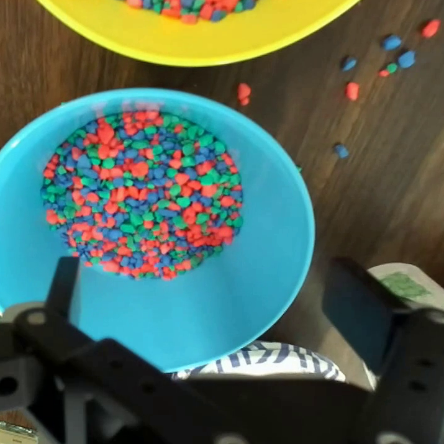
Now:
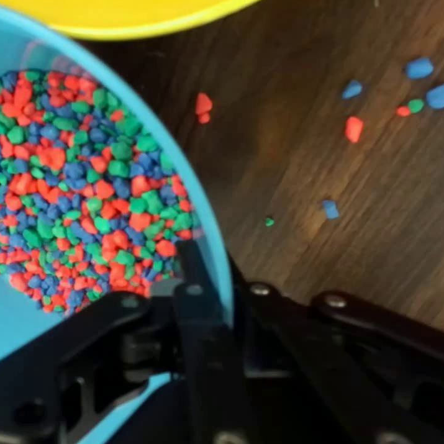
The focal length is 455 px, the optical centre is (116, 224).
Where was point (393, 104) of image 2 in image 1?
[376, 69]
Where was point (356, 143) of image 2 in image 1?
[355, 100]
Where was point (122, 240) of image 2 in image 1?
[198, 207]
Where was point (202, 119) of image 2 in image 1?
[243, 102]
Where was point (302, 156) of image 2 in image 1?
[318, 117]
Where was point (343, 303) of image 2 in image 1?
on the gripper
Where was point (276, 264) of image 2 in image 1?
hidden
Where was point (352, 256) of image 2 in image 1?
[358, 182]
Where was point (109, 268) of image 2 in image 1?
[188, 230]
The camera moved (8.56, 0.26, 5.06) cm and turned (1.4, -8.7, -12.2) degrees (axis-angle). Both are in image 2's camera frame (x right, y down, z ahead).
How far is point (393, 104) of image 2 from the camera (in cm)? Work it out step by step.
In image 1: (376, 69)
Lens distortion: small
With the camera's turn undone = (376, 69) rotated by (-1.4, 8.7, 12.2) degrees = (505, 137)
Shift in x = 505 - 393 = 112 px
Pixels from centre = 505 - 116 = 389 px
Depth = (focal length * move right - pixels from centre * move ahead) / shift = (455 * 8.56 - 389 * 5.06) / 112 = (3894.8 - 1968.34) / 112 = 1926.46 / 112 = 17.2 cm
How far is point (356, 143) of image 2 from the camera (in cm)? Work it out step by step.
In image 1: (355, 100)
Lens distortion: small
With the camera's turn undone = (355, 100) rotated by (-1.4, 8.7, 12.2) degrees = (472, 166)
Shift in x = 472 - 356 = 116 px
Pixels from centre = 472 - 116 = 356 px
Depth = (focal length * move right - pixels from centre * move ahead) / shift = (455 * 8.56 - 356 * 5.06) / 116 = (3894.8 - 1801.36) / 116 = 2093.44 / 116 = 18.0 cm
